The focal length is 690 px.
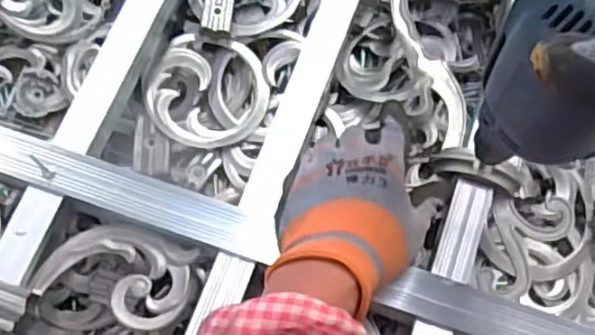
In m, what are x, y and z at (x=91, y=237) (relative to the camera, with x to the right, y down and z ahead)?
(-0.138, 0.047, 0.467)

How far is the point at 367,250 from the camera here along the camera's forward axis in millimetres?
386

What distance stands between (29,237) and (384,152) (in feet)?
0.775

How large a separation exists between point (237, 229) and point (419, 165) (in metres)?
0.167

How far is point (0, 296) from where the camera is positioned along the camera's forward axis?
439 mm

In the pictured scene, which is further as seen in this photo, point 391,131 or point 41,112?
point 41,112

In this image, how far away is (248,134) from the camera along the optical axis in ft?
1.821

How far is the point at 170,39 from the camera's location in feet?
1.942

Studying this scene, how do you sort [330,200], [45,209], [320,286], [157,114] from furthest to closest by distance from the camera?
[157,114] → [45,209] → [330,200] → [320,286]

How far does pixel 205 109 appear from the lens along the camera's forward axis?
0.569m

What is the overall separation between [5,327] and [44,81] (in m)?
0.230

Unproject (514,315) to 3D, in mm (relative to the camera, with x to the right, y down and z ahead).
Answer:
(140, 95, 437)

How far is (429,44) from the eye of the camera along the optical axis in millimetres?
565

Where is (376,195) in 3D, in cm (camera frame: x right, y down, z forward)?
(4.7, 1.7, 41.2)

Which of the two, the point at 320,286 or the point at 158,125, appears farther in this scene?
the point at 158,125

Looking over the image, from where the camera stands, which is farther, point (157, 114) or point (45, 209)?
point (157, 114)

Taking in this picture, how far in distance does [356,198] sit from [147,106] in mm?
218

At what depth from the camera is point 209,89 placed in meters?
0.567

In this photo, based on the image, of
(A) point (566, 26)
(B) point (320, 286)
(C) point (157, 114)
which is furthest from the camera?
(C) point (157, 114)

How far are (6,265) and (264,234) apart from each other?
0.544ft

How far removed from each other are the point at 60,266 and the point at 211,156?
148 mm

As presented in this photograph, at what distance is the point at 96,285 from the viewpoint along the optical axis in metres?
0.503

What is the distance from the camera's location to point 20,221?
45.7 centimetres
